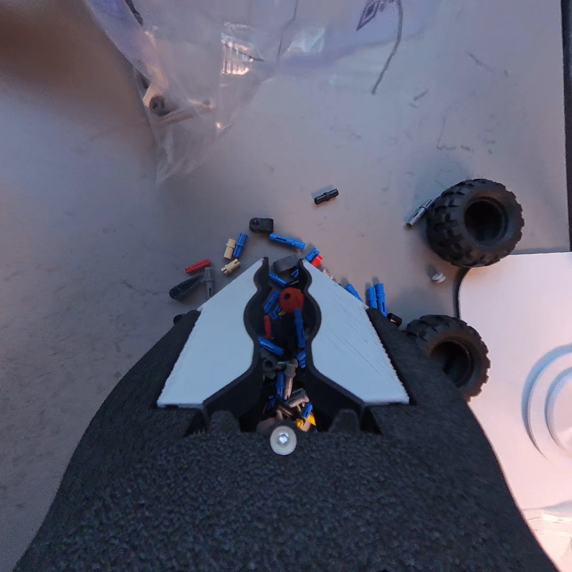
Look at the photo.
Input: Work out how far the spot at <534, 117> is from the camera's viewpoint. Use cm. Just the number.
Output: 18.0
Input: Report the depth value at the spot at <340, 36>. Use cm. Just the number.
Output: 16.6
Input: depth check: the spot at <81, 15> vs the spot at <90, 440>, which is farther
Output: spot at <81, 15>
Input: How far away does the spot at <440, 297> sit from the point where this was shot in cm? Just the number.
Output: 17.0
